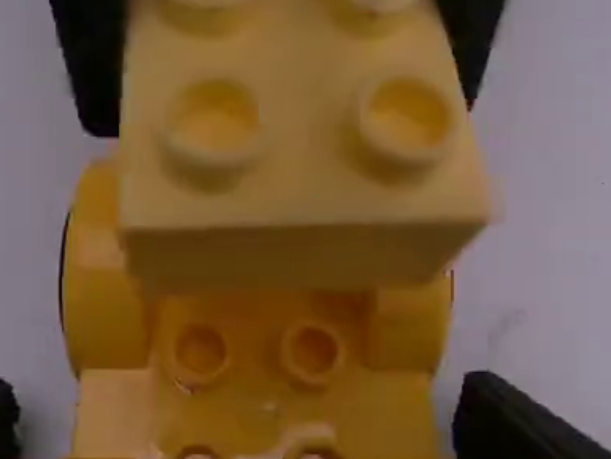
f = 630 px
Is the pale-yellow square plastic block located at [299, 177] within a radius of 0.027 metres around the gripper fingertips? No.
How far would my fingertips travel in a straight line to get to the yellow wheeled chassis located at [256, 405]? 13 millimetres in a straight line.
